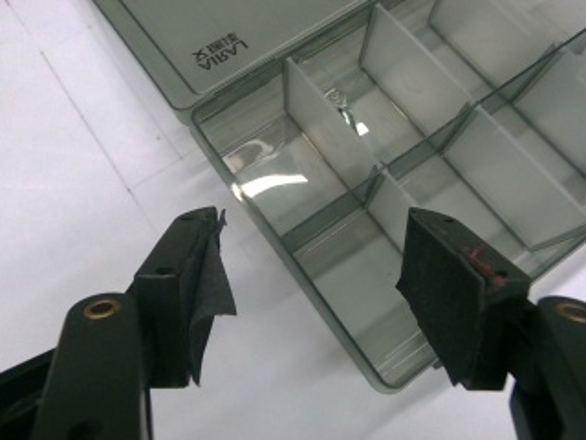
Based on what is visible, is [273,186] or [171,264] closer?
[171,264]

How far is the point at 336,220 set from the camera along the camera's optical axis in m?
0.184

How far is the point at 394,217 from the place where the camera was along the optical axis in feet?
0.568

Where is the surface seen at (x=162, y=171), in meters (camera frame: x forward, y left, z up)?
(0.198, 0.066, 0.024)

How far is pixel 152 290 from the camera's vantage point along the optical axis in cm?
7.1

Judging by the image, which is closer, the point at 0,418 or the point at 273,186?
the point at 0,418

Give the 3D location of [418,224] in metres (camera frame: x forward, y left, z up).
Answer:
(0.092, -0.028, -0.001)

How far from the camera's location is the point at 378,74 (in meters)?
0.207

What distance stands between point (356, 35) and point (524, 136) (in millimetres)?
102

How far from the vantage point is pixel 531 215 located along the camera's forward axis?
6.80 inches

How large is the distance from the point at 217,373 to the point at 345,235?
0.276 feet

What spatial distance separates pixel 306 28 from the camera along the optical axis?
0.223 metres

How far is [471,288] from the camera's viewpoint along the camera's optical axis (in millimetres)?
75

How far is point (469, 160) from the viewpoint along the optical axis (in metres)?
0.185

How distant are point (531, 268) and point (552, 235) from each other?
0.075 ft

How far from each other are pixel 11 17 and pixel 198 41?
123 millimetres

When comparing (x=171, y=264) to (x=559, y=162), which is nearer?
(x=171, y=264)

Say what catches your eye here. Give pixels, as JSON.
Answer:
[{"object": "organiser box", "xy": [398, 184]}]
